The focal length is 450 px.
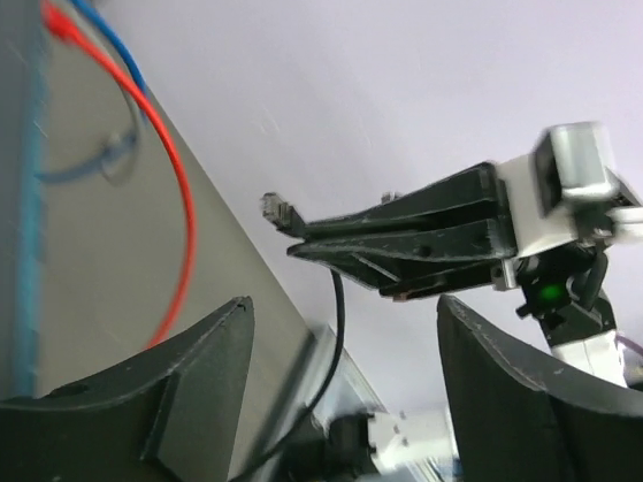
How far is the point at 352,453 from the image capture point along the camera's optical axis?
58.3 cm

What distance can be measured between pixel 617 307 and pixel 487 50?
519mm

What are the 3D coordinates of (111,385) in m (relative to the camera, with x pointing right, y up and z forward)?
(-0.036, -0.025, 0.077)

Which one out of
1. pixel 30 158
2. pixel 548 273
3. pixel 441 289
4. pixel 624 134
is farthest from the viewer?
pixel 624 134

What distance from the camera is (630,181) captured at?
68.2 centimetres

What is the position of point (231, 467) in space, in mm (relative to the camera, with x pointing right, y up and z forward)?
(-116, -293, 577)

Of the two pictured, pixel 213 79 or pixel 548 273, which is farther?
pixel 213 79

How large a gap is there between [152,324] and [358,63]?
0.49 metres

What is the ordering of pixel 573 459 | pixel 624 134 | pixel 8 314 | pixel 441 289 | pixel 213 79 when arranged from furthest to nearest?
pixel 213 79 → pixel 624 134 → pixel 441 289 → pixel 8 314 → pixel 573 459

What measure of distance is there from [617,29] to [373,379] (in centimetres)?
76.4

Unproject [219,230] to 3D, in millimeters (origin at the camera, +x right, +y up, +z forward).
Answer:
(-171, 17, 762)

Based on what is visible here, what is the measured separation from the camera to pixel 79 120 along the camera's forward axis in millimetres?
600

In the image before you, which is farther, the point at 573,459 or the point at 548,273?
the point at 548,273

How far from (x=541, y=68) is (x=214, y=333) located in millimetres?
705

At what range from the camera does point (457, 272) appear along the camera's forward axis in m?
0.28

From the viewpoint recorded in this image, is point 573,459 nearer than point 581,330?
Yes

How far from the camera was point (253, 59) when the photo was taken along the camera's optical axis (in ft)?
2.47

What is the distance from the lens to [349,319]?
2.997 ft

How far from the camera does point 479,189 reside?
0.26 metres

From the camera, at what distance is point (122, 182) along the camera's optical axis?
61.8 centimetres

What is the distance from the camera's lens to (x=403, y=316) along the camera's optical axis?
885 millimetres

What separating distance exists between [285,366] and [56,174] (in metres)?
0.45

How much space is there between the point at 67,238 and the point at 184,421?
0.50m
